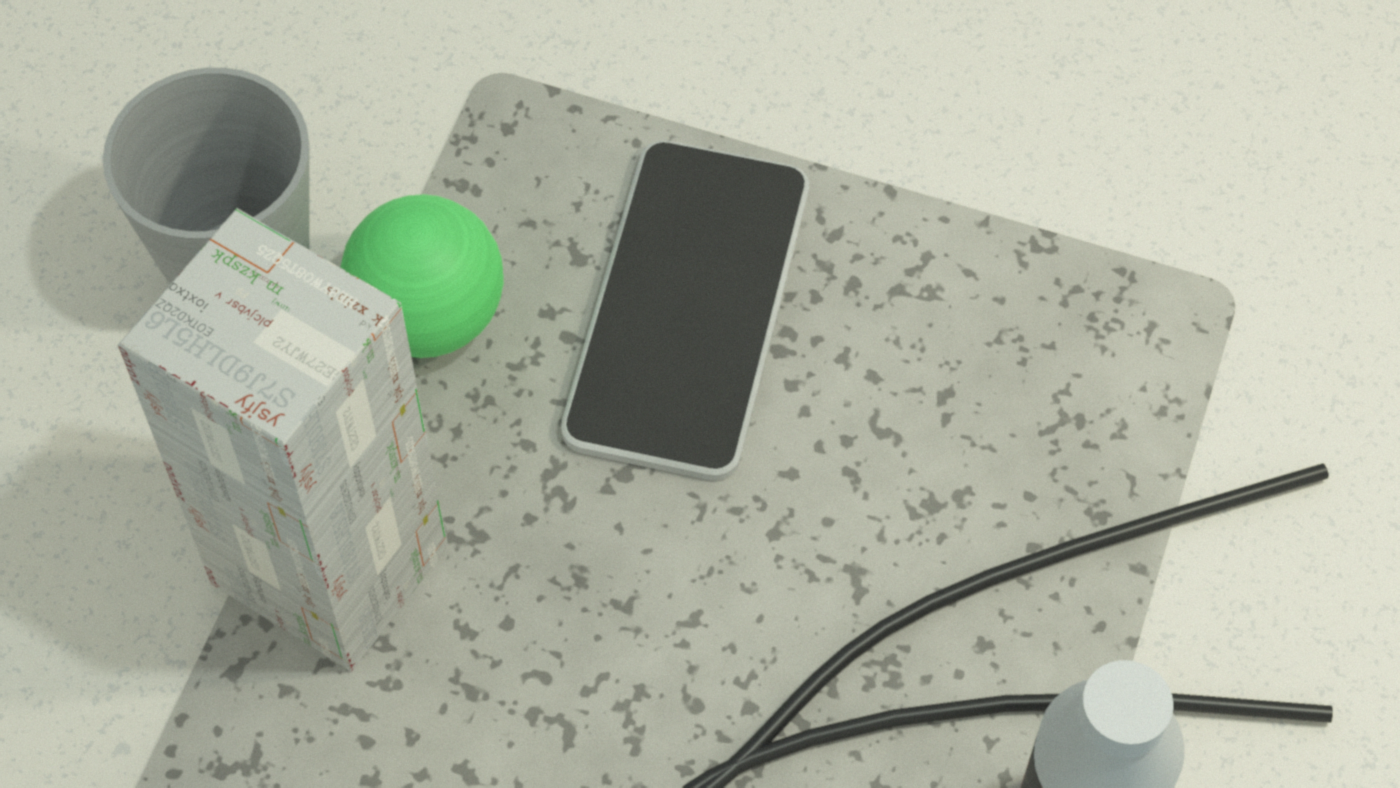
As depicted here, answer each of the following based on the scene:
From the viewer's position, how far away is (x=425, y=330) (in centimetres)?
103.9

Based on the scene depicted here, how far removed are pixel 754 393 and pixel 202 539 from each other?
0.762 ft

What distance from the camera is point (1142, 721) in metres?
0.866

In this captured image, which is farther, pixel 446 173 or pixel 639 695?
pixel 446 173

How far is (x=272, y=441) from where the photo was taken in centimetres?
85.1

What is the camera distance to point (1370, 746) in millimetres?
1002

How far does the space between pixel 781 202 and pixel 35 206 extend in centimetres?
32.2

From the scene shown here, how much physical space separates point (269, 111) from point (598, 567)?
0.227 meters

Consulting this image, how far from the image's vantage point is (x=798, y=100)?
114.8 centimetres

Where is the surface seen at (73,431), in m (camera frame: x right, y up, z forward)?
(-0.257, -0.015, 1.067)

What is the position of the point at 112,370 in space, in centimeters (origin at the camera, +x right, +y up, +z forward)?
(-24.5, 1.0, 108.1)

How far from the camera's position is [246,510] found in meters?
0.927

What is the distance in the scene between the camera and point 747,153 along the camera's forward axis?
1132 millimetres

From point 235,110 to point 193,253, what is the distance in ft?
0.241

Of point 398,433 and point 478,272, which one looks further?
point 478,272

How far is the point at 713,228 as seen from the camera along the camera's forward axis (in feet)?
3.622

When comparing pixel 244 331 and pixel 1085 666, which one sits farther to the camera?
pixel 1085 666
